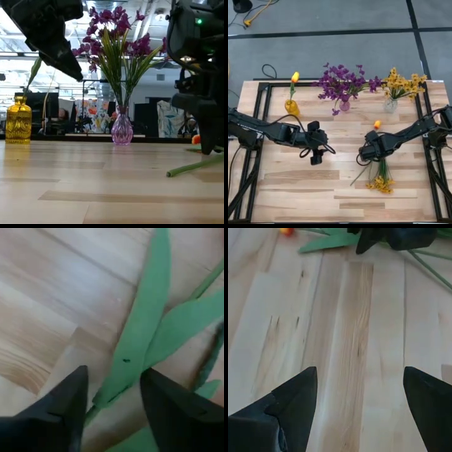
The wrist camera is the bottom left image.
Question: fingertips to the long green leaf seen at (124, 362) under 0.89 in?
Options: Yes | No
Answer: Yes

